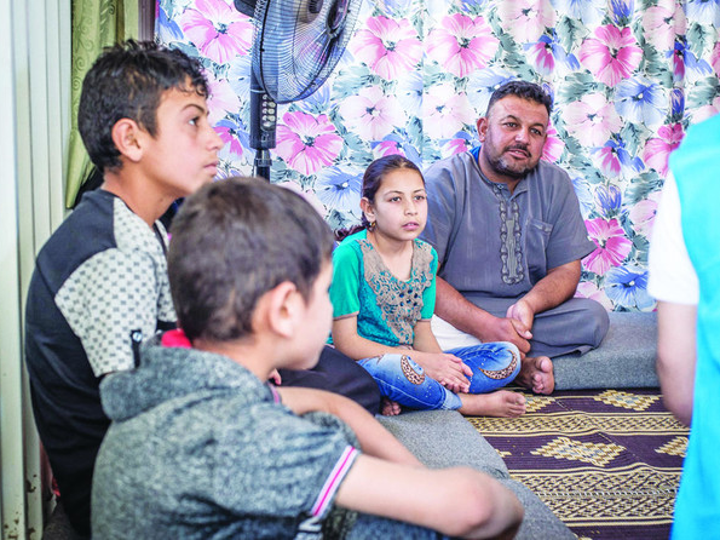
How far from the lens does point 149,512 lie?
837 millimetres

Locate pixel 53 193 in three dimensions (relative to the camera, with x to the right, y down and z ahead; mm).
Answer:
(-755, -190, 1715)

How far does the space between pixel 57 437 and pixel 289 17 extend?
1261 millimetres

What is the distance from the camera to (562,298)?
2987 mm

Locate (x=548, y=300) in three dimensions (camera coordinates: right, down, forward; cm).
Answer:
(81, 13, 294)

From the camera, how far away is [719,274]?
32.1 inches

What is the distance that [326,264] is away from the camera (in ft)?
3.17

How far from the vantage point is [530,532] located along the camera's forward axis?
1452 mm

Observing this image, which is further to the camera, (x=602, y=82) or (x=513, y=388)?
(x=602, y=82)

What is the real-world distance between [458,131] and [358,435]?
2.46 meters

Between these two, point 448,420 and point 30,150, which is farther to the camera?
point 448,420

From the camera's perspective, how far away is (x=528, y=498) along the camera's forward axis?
1636 mm

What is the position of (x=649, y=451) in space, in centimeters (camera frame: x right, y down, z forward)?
(89, 56, 213)

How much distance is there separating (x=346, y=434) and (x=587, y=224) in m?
2.97

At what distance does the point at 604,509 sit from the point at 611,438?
535 millimetres

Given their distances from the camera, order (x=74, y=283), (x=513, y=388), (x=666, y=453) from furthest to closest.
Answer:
(x=513, y=388) > (x=666, y=453) > (x=74, y=283)

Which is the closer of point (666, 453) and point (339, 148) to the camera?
point (666, 453)

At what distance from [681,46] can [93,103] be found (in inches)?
131

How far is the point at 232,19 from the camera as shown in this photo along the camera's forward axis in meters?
3.06

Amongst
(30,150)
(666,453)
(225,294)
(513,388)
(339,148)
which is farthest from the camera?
(339,148)

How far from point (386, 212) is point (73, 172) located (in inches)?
41.3

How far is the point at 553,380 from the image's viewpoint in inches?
107

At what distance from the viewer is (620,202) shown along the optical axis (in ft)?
12.1
